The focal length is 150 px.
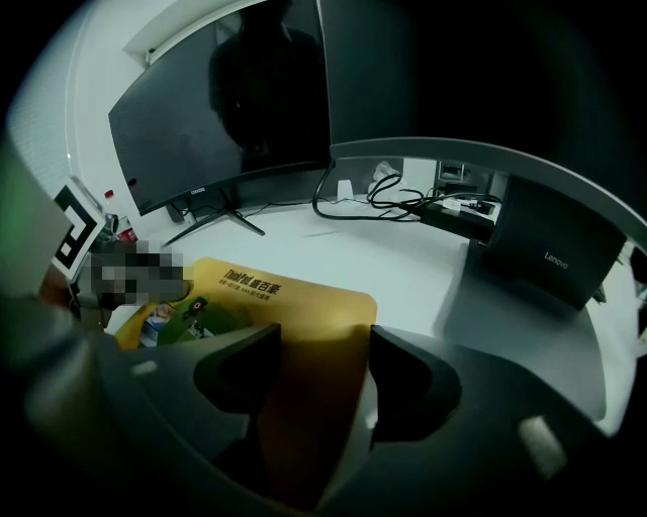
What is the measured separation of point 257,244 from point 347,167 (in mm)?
277

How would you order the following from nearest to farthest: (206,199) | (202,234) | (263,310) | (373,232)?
(263,310), (373,232), (202,234), (206,199)

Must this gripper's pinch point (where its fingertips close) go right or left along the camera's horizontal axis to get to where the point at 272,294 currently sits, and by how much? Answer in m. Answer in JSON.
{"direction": "left", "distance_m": 0.045}

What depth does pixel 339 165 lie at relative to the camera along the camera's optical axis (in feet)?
1.109

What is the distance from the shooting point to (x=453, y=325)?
86mm

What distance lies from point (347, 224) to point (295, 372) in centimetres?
23.7

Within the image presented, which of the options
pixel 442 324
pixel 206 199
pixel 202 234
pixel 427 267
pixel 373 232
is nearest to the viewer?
pixel 442 324

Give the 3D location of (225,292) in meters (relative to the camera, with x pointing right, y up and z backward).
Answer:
(-0.111, -0.043, -0.153)

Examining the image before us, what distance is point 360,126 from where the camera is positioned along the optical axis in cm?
11.9

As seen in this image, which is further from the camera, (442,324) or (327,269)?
(327,269)

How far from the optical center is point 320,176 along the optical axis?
0.353 meters

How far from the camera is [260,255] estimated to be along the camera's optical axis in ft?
0.695

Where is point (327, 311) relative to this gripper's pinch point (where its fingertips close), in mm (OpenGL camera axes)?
(10, 4, -17)

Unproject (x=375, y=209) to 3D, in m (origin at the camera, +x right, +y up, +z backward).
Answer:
(0.116, 0.101, -0.327)

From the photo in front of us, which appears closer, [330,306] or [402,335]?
[402,335]

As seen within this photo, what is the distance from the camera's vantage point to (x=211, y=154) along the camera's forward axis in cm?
23.1

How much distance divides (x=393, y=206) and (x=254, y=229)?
28.9cm

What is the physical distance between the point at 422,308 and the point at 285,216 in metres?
0.318

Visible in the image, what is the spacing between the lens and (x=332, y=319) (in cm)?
11.7

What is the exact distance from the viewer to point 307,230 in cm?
26.7

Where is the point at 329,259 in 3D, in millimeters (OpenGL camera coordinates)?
(6, -6, -190)

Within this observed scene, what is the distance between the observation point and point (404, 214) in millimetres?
259

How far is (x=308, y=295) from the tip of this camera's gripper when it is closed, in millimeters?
38

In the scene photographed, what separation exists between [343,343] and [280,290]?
0.267 feet

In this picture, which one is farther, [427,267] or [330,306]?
[427,267]

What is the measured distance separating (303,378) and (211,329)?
3.74 inches

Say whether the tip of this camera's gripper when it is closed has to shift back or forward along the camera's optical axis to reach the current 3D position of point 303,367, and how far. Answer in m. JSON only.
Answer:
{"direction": "back", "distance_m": 0.019}
